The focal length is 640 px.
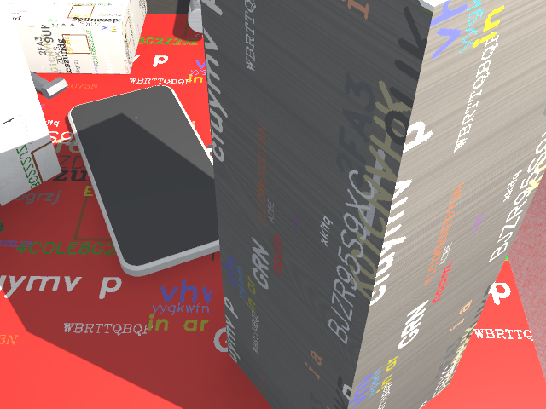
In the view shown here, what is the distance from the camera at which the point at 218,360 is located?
302 mm

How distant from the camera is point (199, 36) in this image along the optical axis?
48.8 cm

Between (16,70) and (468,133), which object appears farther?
(16,70)

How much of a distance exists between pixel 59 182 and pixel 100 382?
13.6 cm

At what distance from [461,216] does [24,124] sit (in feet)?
0.848

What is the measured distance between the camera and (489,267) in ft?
0.716

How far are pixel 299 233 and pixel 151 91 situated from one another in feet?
0.892

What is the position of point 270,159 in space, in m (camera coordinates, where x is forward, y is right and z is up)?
(0.178, -0.001, 0.012)

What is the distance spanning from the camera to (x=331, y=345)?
20.2 cm

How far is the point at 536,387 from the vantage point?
294 mm

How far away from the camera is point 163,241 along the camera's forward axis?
0.340 m

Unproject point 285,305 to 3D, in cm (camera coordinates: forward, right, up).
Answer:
(21.8, 0.4, -3.4)

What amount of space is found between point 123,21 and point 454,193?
330mm

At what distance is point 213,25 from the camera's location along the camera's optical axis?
0.557 feet

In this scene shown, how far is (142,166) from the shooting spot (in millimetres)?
378

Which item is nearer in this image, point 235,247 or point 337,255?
point 337,255

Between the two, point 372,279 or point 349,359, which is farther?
point 349,359

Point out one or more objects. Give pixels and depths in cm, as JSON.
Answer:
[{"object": "phone", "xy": [148, 178], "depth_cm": 37.2}]
